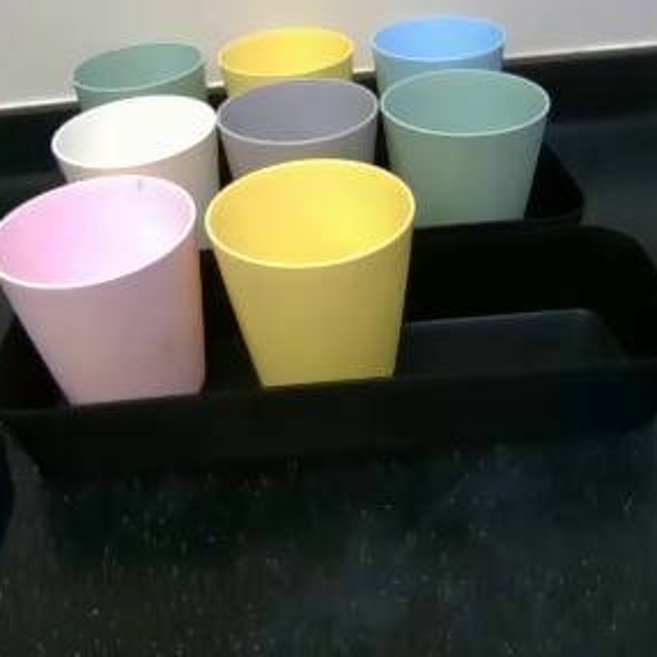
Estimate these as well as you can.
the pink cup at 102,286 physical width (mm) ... 67
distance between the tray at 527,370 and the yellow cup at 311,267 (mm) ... 84
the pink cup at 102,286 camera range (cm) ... 24.8
